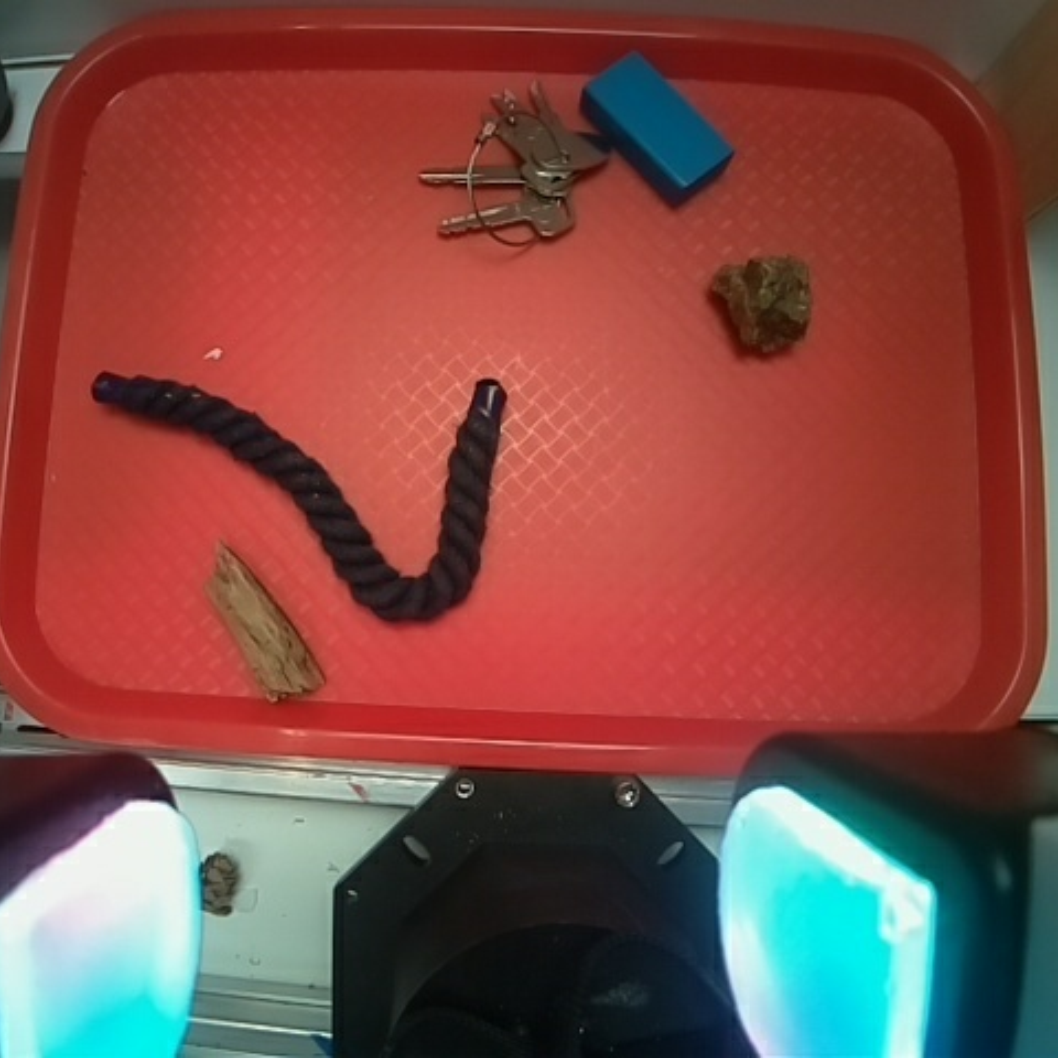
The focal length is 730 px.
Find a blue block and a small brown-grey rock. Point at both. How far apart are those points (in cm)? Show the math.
Blue block: pixel (660, 124), depth ≈ 28.9 cm
Small brown-grey rock: pixel (768, 300), depth ≈ 27.0 cm
Difference in the image plane ≈ 8.7 cm
Depth difference = 28.9 − 27.0 = 1.9 cm
Total distance = √(difference in the image plane² + depth difference²) = √(8.7² + 1.9²) = 8.9 cm
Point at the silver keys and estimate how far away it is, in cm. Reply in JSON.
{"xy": [514, 170], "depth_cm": 29.9}
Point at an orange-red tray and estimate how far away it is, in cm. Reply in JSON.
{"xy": [818, 620], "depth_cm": 28.1}
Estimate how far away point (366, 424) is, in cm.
29.3
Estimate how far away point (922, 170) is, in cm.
29.7
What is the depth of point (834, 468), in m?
0.287
